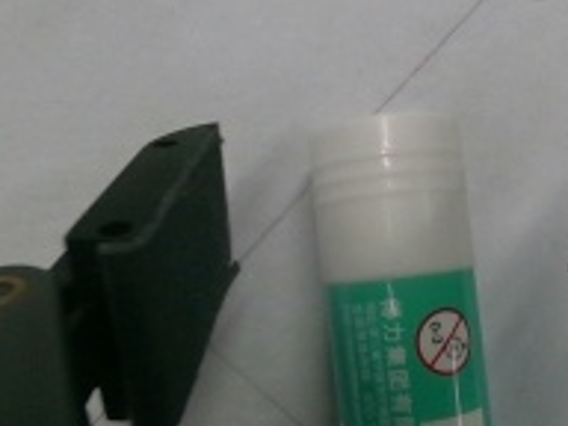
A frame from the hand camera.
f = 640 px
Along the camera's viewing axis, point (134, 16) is 125 millimeters out.
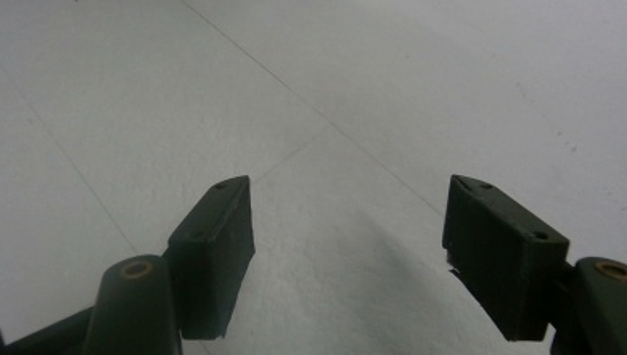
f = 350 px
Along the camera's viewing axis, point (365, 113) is 163 millimeters out.
